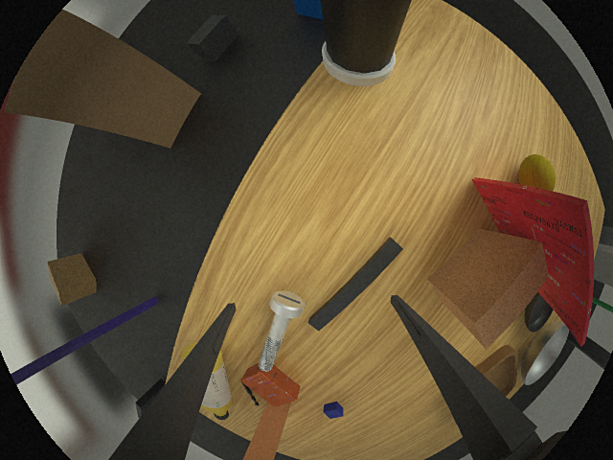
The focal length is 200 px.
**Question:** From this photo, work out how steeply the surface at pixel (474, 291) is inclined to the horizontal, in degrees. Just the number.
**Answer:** 90

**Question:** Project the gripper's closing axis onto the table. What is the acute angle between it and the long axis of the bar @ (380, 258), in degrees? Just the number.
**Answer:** 47

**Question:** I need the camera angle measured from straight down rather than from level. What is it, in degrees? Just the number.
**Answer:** 11

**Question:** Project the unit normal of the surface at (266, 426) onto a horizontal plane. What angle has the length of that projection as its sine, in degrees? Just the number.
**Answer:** 90

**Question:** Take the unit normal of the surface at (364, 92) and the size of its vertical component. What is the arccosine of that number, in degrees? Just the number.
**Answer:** 0

